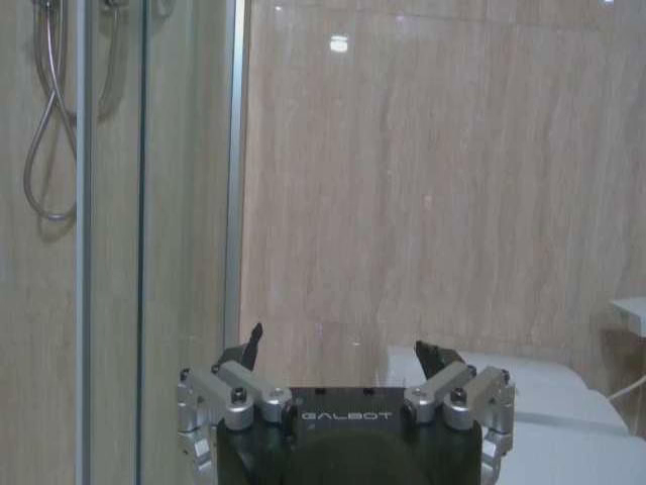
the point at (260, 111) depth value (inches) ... 33
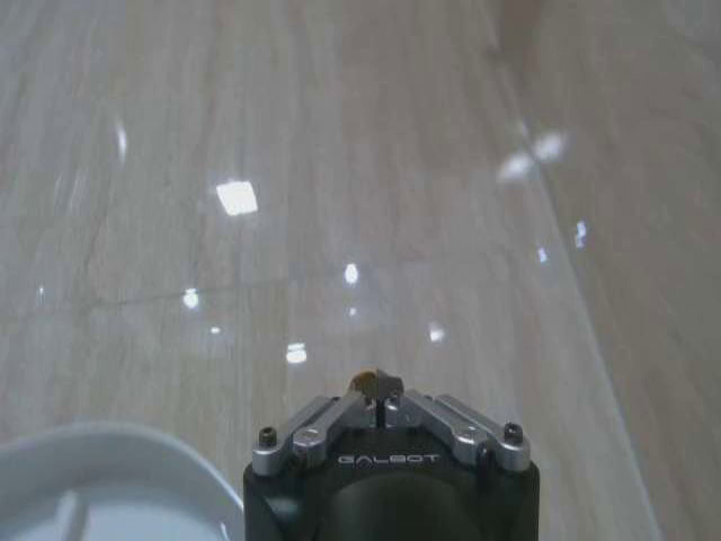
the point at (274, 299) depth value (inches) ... 20
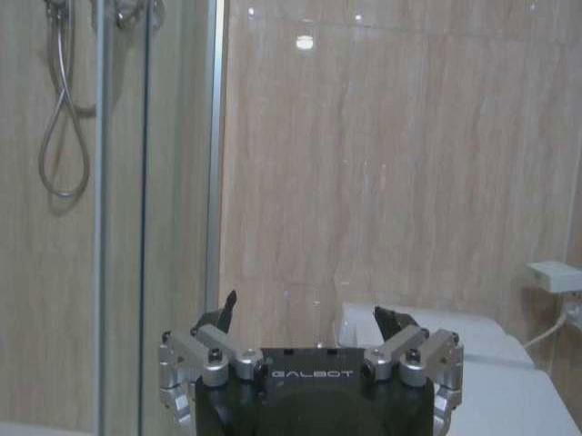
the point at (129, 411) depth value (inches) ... 22
